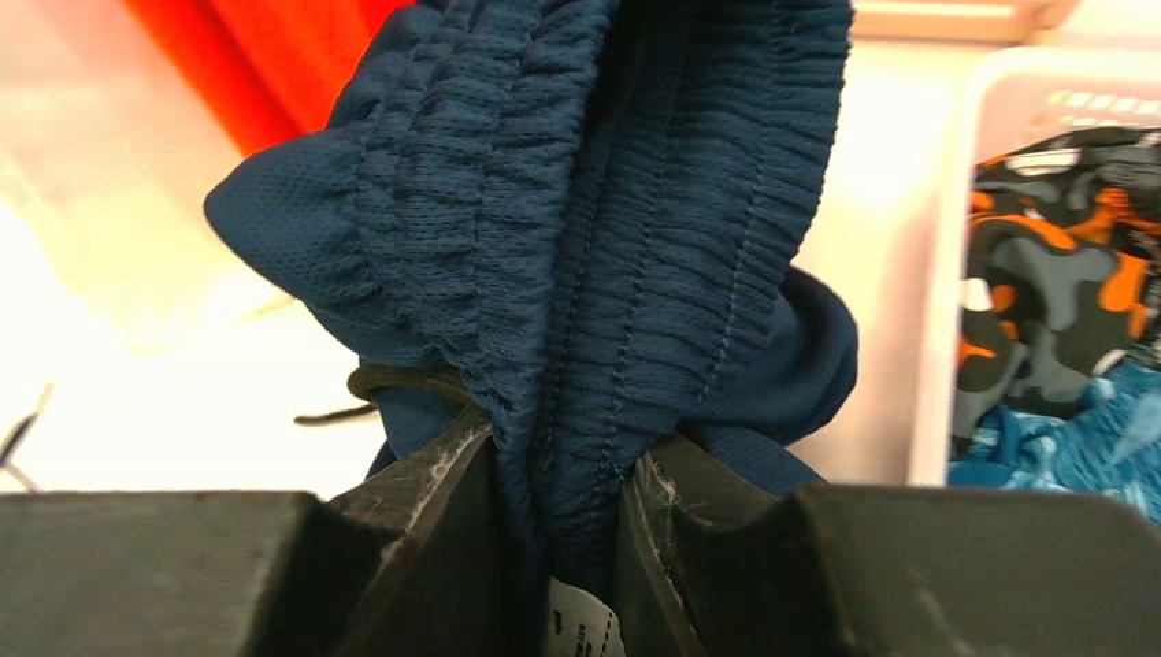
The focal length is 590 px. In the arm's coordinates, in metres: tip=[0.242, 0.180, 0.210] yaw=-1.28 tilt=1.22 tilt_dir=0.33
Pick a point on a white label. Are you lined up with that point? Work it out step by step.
White label: pixel (582, 633)
Going straight down, the gripper lands at: (566, 398)
Gap right in the image ~ 0.007 m
Gap up in the image ~ -0.050 m
Image right, in the arm's axes = (cos(yaw), sin(yaw)) = (cos(-1.28), sin(-1.28)) = (0.287, -0.958)
Image up, in the arm's axes = (-sin(yaw), cos(yaw)) = (0.958, 0.287)
Move = gap right * image right + gap up * image up = 0.007 * (0.287, -0.958) + (-0.050) * (0.958, 0.287) = (-0.046, -0.021) m
Target = tip + move = (0.242, 0.180) + (-0.046, -0.021) = (0.196, 0.159) m
Distance to move = sqrt((-0.046)**2 + (-0.021)**2) = 0.051 m
Lined up (within 0.02 m)? 0.051 >= 0.02, so no
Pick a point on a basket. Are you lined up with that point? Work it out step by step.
Basket: pixel (1046, 92)
Going straight down, the gripper lands at: (566, 398)
Gap right in the image ~ 0.233 m
Gap up in the image ~ 0.184 m
Image right, in the arm's axes = (cos(yaw), sin(yaw)) = (cos(-1.28), sin(-1.28)) = (0.287, -0.958)
Image up, in the arm's axes = (-sin(yaw), cos(yaw)) = (0.958, 0.287)
Move = gap right * image right + gap up * image up = 0.233 * (0.287, -0.958) + 0.184 * (0.958, 0.287) = (0.243, -0.170) m
Target = tip + move = (0.242, 0.180) + (0.243, -0.170) = (0.485, 0.010) m
Distance to move = sqrt(0.243**2 + (-0.170)**2) = 0.297 m
Lined up (within 0.02 m)? 0.297 >= 0.02, so no
